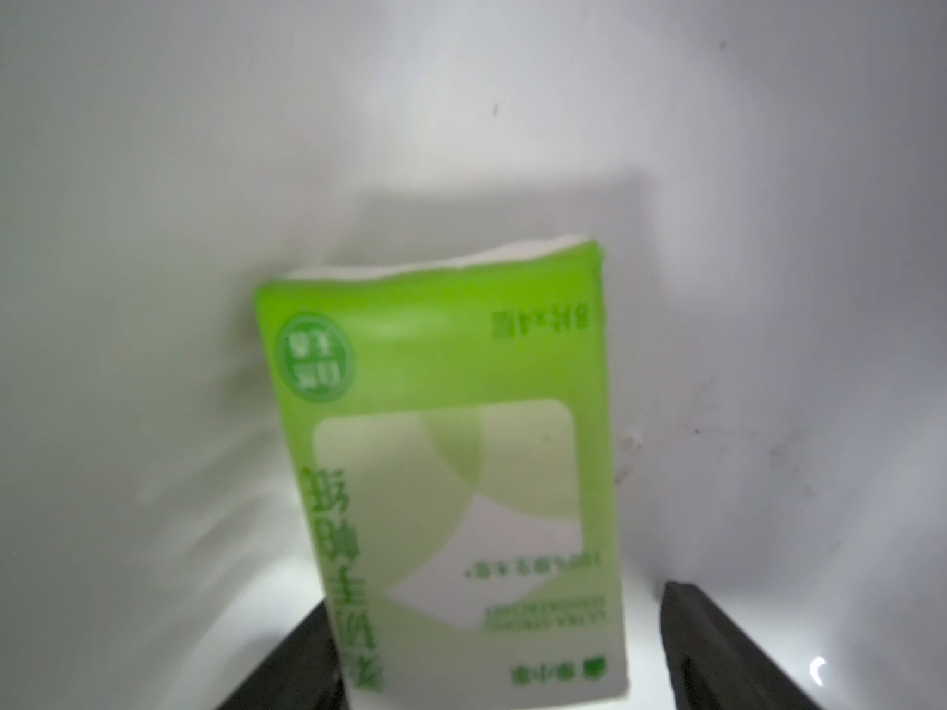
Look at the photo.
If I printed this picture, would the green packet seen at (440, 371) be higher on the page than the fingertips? yes
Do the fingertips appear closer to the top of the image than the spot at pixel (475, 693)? yes
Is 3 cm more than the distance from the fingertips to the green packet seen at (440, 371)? no
